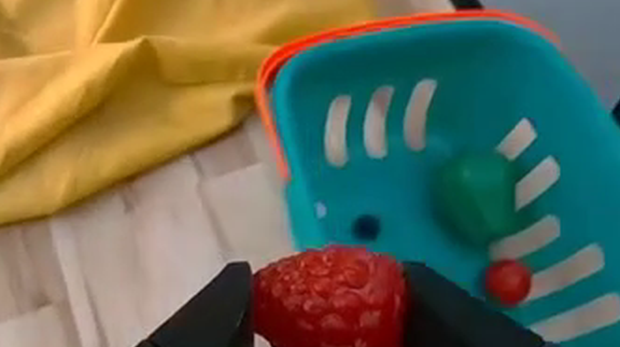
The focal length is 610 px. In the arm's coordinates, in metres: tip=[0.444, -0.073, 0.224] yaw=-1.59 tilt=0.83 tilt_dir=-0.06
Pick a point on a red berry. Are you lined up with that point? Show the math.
Red berry: at (329, 312)
Where the gripper would land if lowered vertically: (336, 295)
Offset right in the picture ≈ -0.003 m
Offset up in the picture ≈ -0.006 m
Picture right, in the arm's axes = (cos(yaw), sin(yaw)) = (cos(-1.59), sin(-1.59)) = (-0.019, -1.000)
Picture up, in the arm's axes = (-sin(yaw), cos(yaw)) = (1.000, -0.019)
Move = offset right × picture right + offset up × picture up = -0.003 × (-0.019, -1.000) + (-0.006) × (1.000, -0.019) = (-0.006, 0.003) m
Target = tip + move = (0.444, -0.073) + (-0.006, 0.003) = (0.438, -0.070) m
Distance to move = √((-0.006)² + 0.003²) = 0.007 m
Lined up (within 0.02 m)? 0.007 < 0.02, so yes
